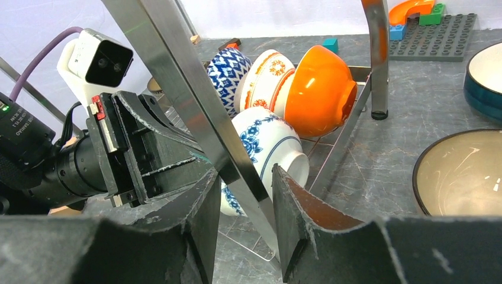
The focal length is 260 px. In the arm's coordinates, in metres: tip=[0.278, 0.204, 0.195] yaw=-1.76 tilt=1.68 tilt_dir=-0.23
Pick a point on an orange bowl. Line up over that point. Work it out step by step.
Orange bowl: pixel (323, 91)
Spot straight below the gripper: (247, 171)
Gap right in the picture ≈ 0.064 m
Gap up in the picture ≈ 0.140 m
Picture right, in the arm's axes = (cos(yaw), sin(yaw)) = (cos(-1.76), sin(-1.76)) = (-0.188, -0.982)
Picture up, in the arm's axes = (-sin(yaw), cos(yaw)) = (0.982, -0.188)
Move = gap right · picture right + gap up · picture up = 0.064 · (-0.188, -0.982) + 0.140 · (0.982, -0.188) = (0.125, -0.089) m
Target = tip + move = (0.278, 0.204) + (0.125, -0.089) = (0.403, 0.115) m
Distance to move = √(0.125² + (-0.089)²) = 0.153 m
Already lined up (within 0.02 m)? 0.153 ≥ 0.02, so no
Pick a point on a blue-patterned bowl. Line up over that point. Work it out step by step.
Blue-patterned bowl: pixel (229, 67)
Spot straight below the gripper: (247, 171)
Gap right in the picture ≈ -0.046 m
Gap up in the picture ≈ 0.238 m
Picture right, in the arm's axes = (cos(yaw), sin(yaw)) = (cos(-1.76), sin(-1.76)) = (-0.188, -0.982)
Picture up, in the arm's axes = (-sin(yaw), cos(yaw)) = (0.982, -0.188)
Move = gap right · picture right + gap up · picture up = -0.046 · (-0.188, -0.982) + 0.238 · (0.982, -0.188) = (0.242, 0.000) m
Target = tip + move = (0.278, 0.204) + (0.242, 0.000) = (0.520, 0.204) m
Distance to move = √(0.242² + 0.000²) = 0.242 m
Already lined up (within 0.02 m)? 0.242 ≥ 0.02, so no
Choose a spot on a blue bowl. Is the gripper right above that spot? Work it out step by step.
Blue bowl: pixel (483, 74)
Spot straight below the gripper: (247, 171)
Gap right in the picture ≈ 0.253 m
Gap up in the picture ≈ 0.181 m
Picture right, in the arm's axes = (cos(yaw), sin(yaw)) = (cos(-1.76), sin(-1.76)) = (-0.188, -0.982)
Picture up, in the arm's axes = (-sin(yaw), cos(yaw)) = (0.982, -0.188)
Move = gap right · picture right + gap up · picture up = 0.253 · (-0.188, -0.982) + 0.181 · (0.982, -0.188) = (0.130, -0.282) m
Target = tip + move = (0.278, 0.204) + (0.130, -0.282) = (0.408, -0.078) m
Distance to move = √(0.130² + (-0.282)²) = 0.311 m
Lined up (within 0.02 m)? 0.311 ≥ 0.02, so no
